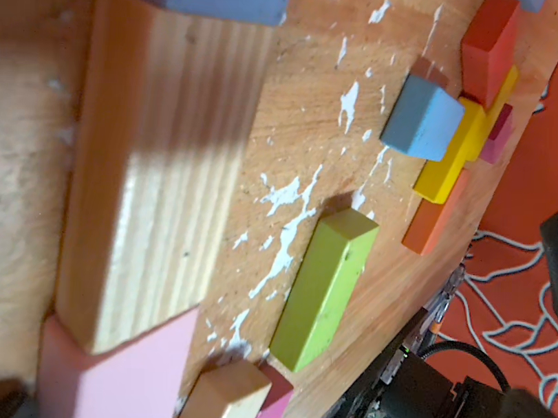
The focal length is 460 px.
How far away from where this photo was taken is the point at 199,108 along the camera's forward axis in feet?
0.254

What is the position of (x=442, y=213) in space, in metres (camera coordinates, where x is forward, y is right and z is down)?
(0.301, 0.104, 0.001)

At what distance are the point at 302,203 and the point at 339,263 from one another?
0.030 meters

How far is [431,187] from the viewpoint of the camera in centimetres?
26.9

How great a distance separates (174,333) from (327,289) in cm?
8.8

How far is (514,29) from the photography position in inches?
9.02

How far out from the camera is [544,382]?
0.724 metres

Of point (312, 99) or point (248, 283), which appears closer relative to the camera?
point (312, 99)

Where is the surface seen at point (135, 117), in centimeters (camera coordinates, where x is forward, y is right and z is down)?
(6.8, -2.2, -1.3)

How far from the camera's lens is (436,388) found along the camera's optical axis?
486mm

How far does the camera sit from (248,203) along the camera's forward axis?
0.134m

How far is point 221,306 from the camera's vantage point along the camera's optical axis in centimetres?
15.1

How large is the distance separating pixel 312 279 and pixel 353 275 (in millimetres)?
22

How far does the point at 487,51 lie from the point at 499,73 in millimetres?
39

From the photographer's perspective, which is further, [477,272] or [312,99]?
[477,272]

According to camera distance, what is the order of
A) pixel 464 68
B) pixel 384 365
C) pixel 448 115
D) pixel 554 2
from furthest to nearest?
pixel 384 365 > pixel 554 2 > pixel 464 68 > pixel 448 115

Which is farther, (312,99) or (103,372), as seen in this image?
(312,99)

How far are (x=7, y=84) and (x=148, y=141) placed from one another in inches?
0.83

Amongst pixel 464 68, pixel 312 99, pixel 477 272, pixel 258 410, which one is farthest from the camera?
pixel 477 272

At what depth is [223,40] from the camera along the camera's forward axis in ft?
0.240

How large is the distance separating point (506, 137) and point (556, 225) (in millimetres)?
92

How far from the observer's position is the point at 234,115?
85 mm

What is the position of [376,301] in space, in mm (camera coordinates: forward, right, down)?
(337, 68, 59)
